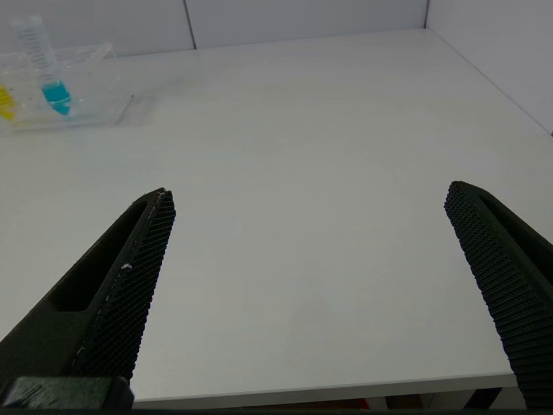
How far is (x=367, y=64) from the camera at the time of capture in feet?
1.91

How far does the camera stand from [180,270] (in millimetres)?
303

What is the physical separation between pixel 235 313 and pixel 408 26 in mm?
659

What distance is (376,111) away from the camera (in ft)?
1.55

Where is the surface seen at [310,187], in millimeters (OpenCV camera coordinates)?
(33, -19, 367)

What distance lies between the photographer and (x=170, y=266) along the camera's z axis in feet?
1.00

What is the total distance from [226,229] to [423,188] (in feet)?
0.62

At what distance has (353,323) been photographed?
25.7cm

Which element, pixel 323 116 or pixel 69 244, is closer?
pixel 69 244

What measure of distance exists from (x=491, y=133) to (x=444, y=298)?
0.24m

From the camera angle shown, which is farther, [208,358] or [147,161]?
[147,161]

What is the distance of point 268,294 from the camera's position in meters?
0.28

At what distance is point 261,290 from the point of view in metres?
0.28

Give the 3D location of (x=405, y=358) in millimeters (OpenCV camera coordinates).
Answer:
(82, 96, 237)

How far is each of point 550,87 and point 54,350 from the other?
49.4 centimetres

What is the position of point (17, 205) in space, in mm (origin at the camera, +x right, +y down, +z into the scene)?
(-258, -2, 375)

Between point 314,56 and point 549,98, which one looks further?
point 314,56

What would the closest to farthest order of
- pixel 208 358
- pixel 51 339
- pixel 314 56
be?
pixel 51 339
pixel 208 358
pixel 314 56

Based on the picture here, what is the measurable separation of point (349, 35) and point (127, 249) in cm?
70.8

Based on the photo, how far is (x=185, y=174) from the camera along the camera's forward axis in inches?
15.69

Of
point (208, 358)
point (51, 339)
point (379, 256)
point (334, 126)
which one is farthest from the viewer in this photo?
point (334, 126)

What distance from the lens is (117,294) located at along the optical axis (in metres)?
0.08

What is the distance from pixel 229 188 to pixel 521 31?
1.257 feet
